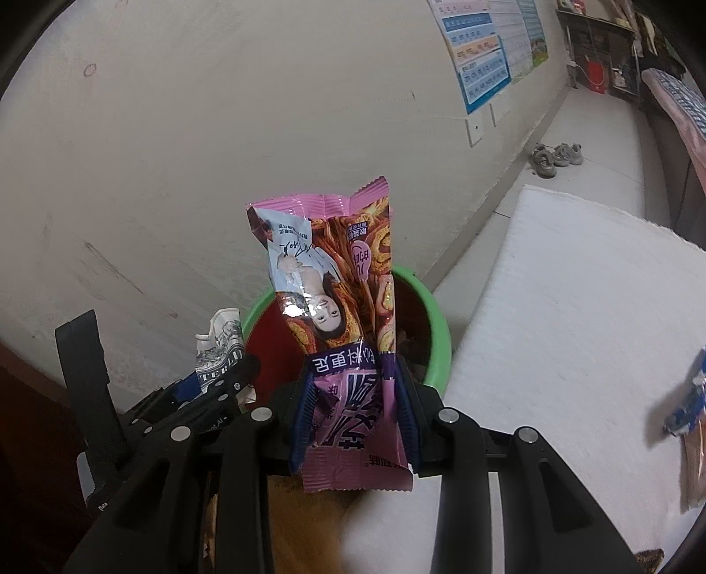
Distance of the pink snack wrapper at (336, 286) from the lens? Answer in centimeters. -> 10.1 cm.
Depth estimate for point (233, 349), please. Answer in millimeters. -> 194 mm.
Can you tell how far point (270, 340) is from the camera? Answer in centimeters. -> 33.6 cm.
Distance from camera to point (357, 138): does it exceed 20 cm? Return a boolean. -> True
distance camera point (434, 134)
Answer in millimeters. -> 512 mm.
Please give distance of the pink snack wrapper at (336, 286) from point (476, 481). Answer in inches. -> 3.1 in.
